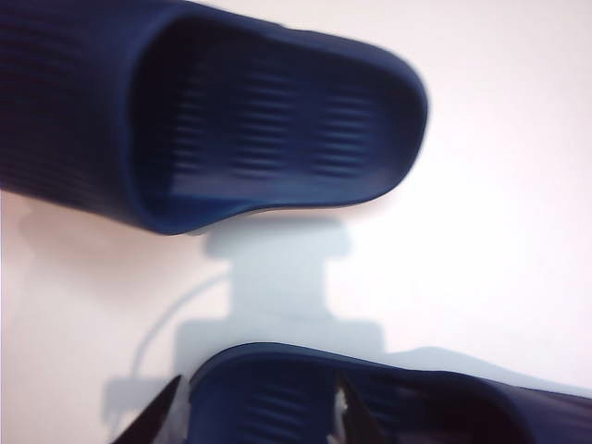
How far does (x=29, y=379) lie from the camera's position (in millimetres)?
238

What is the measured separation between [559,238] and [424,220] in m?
0.080

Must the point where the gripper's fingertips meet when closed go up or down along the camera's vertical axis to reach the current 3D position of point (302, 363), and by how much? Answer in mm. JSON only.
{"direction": "down", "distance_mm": 36}

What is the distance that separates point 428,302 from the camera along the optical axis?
9.65 inches

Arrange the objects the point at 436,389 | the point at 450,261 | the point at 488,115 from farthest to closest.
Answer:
the point at 488,115 → the point at 450,261 → the point at 436,389

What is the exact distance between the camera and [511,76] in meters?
0.291

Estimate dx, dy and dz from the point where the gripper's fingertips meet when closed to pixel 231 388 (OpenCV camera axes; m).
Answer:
(-0.026, 0.047, 0.115)

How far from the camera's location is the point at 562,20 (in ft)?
0.996

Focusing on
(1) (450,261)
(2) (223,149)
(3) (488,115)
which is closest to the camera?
(2) (223,149)

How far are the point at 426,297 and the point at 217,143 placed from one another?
148 millimetres

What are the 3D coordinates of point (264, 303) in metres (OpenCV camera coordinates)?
(-0.022, 0.049, 0.248)

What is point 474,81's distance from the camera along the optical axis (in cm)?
29.0

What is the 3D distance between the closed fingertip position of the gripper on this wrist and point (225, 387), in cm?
12.6

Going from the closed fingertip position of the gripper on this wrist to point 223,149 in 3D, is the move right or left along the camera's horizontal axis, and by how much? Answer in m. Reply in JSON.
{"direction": "left", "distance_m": 0.034}

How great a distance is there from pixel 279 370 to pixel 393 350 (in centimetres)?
6.7

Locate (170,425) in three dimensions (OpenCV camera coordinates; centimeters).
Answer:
(-2.8, 4.4, 9.0)

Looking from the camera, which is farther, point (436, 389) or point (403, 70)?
point (403, 70)

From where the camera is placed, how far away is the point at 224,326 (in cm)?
24.4

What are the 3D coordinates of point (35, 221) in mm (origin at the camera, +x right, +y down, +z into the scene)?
(-169, 1, 269)

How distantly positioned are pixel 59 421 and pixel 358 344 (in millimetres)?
170

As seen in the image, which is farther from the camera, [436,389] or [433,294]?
[433,294]

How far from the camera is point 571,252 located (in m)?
0.252

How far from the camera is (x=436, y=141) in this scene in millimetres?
277

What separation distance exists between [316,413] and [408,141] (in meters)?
0.155

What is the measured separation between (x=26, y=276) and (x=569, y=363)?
1.050ft

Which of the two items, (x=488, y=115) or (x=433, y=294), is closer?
(x=433, y=294)

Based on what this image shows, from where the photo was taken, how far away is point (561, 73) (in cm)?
29.0
